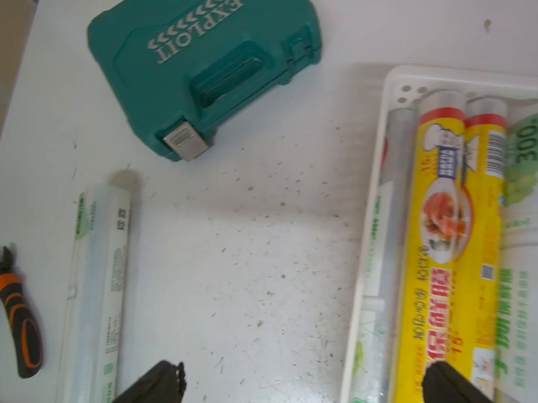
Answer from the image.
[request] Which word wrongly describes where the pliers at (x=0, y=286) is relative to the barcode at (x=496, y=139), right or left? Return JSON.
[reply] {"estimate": "right"}
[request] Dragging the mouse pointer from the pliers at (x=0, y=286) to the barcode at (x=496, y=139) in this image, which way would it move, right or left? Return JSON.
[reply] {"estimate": "right"}
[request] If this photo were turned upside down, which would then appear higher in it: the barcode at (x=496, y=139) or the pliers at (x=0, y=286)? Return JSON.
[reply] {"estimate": "the pliers"}
